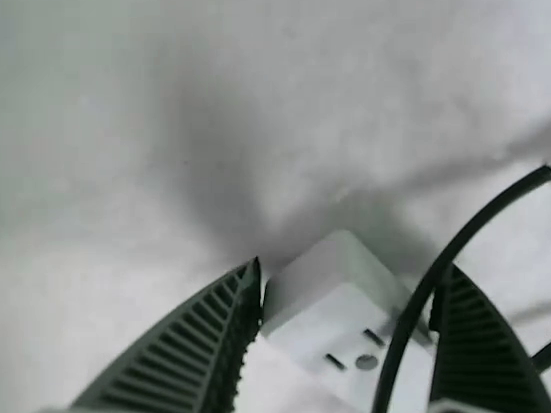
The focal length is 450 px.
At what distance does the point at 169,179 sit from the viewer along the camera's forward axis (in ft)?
0.356

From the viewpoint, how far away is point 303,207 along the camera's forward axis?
11.3cm

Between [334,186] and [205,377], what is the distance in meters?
0.051

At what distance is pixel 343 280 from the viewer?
0.099m

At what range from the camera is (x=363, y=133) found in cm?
10.4

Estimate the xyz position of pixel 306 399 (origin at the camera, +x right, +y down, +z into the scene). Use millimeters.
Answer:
(10, 59, 143)

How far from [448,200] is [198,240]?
64 mm

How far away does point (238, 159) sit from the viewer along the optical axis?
0.107 metres

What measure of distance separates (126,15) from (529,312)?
0.131 m

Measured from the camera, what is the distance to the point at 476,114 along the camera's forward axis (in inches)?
4.05

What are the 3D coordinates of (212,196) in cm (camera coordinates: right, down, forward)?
(-1.5, -0.2, 11.1)

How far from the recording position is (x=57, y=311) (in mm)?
125

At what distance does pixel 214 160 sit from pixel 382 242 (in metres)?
0.048

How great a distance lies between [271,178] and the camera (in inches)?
4.29

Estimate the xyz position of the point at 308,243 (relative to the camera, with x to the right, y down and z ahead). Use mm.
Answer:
(9, 10, 118)

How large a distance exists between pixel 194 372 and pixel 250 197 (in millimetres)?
41

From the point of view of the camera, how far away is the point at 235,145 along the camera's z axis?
105 mm
